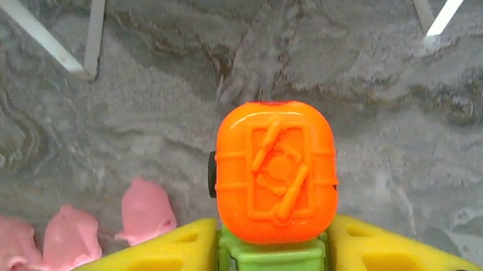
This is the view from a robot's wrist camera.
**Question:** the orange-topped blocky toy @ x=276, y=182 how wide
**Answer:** 2.4 cm

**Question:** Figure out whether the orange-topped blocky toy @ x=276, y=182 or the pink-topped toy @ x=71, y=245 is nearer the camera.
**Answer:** The orange-topped blocky toy

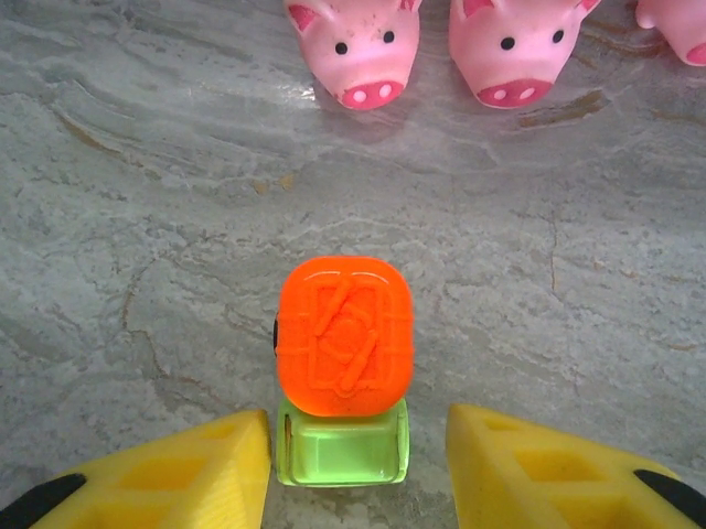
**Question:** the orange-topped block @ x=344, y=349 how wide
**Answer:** 2.4 cm

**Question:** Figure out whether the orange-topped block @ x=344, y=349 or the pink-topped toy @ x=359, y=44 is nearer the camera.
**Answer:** The orange-topped block

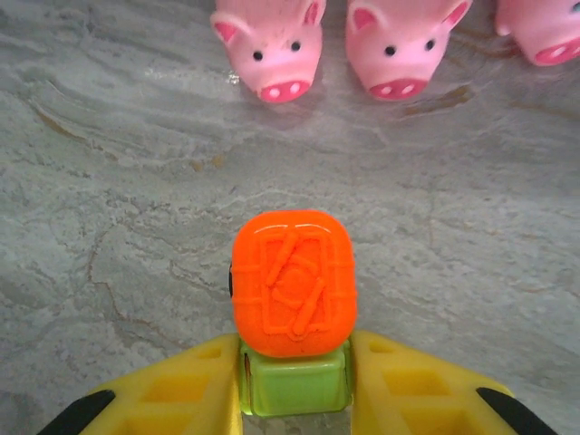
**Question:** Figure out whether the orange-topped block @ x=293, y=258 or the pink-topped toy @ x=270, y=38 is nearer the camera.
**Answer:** The orange-topped block

